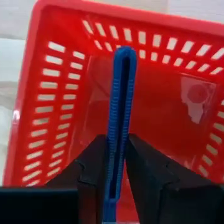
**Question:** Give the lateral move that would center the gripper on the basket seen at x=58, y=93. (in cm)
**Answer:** left: 4

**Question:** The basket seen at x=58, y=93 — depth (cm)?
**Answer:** 13

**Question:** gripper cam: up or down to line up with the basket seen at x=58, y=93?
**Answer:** up

